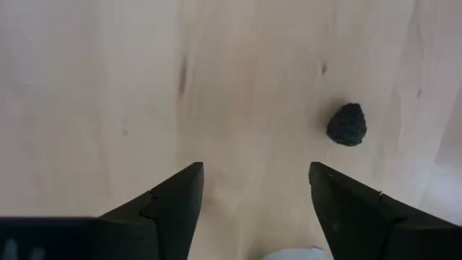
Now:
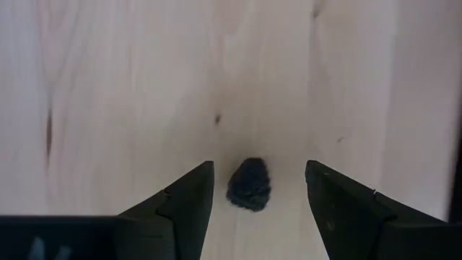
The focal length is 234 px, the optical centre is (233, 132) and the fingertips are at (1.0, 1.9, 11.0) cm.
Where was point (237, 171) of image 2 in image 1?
[336, 115]
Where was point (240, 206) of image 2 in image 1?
[339, 143]
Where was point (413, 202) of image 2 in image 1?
out of view
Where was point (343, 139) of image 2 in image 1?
[422, 93]
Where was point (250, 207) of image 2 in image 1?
[348, 143]
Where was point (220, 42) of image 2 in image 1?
out of view
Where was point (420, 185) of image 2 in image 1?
out of view
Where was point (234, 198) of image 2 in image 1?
[333, 137]
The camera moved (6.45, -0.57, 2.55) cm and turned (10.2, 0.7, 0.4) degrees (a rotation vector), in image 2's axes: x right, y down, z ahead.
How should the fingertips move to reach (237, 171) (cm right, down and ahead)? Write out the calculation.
Match in image 1: (336, 115)
Lens distortion: small
Corrected for the turn = (336, 115) rotated by (-10.2, -0.7, -0.4) degrees = (333, 156)
Disparity in x = 333 - 237 = 96 px
Pixels from centre = 333 - 233 = 100 px
Depth = (focal length · move right - pixels from centre · move ahead) / disparity = (234 · 6.45 - 100 · 2.55) / 96 = (1509.3 - 255) / 96 = 1254.3 / 96 = 13.1 cm
Right of the camera = (x - centre x) · depth / focal length = (237 - 233) · 13.1 / 234 = 0.2 cm
Down from the camera = (y - centre y) · depth / focal length = (171 - 132) · 13.1 / 234 = 2.2 cm
From the fingertips = (right, down, depth) - fingertips = (0.2, 2.2, 13.1) - (1.0, 1.9, 11.0) = (-0.8, 0.3, 2.1) cm
Would closing now pinch that exact spot? no
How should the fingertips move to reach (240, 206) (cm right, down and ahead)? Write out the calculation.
Match in image 1: (339, 143)
Lens distortion: small
Corrected for the turn = (339, 143) rotated by (-10.2, -0.7, -0.4) degrees = (338, 185)
Disparity in x = 338 - 240 = 98 px
Pixels from centre = 338 - 233 = 105 px
Depth = (focal length · move right - pixels from centre · move ahead) / disparity = (234 · 6.45 - 105 · 2.55) / 98 = (1509.3 - 267.75) / 98 = 1241.55 / 98 = 12.7 cm
Right of the camera = (x - centre x) · depth / focal length = (240 - 233) · 12.7 / 234 = 0.4 cm
Down from the camera = (y - centre y) · depth / focal length = (206 - 132) · 12.7 / 234 = 4.0 cm
From the fingertips = (right, down, depth) - fingertips = (0.4, 4.0, 12.7) - (1.0, 1.9, 11.0) = (-0.6, 2.1, 1.7) cm
Would closing now pinch that exact spot? no
